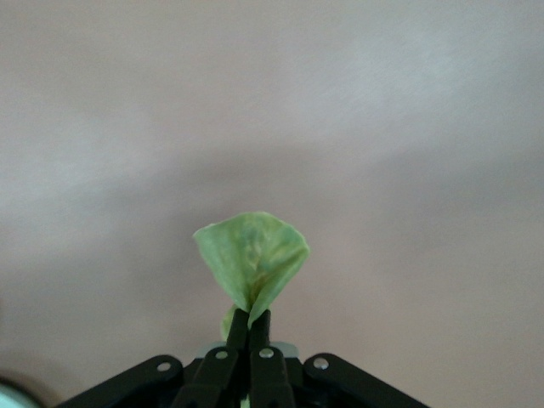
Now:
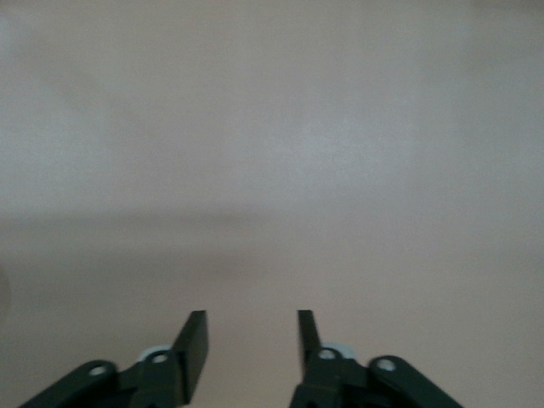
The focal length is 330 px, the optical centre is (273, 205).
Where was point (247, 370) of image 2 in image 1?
out of view
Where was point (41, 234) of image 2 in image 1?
[105, 318]
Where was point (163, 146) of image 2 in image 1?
[250, 132]
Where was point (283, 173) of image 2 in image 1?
[476, 120]
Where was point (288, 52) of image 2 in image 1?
out of view
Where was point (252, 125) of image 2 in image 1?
[402, 45]
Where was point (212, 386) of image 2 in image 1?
out of view
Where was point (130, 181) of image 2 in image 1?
[212, 206]
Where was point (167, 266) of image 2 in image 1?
[306, 321]
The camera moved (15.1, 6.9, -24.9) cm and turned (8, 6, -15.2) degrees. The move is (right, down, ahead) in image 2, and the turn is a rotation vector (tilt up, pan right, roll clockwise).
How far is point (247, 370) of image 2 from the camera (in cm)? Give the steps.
In image 1: out of view, so can't triangulate
Depth by eye ≈ 61.2 cm
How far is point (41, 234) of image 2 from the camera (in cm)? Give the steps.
In image 1: (105, 318)
Lens distortion: small
With the camera's turn undone = (105, 318) rotated by (-8, -6, 15.2) degrees = (15, 321)
Disparity in y = 321 - 234 = 87 px
Pixels from centre = 321 - 205 = 116 px
Depth = (focal length × move down - pixels from centre × move ahead) / disparity = (330 × 6.9 - 116 × (-24.9)) / 87 = (2277 - (-2888.4)) / 87 = 5165.4 / 87 = 59.4 cm
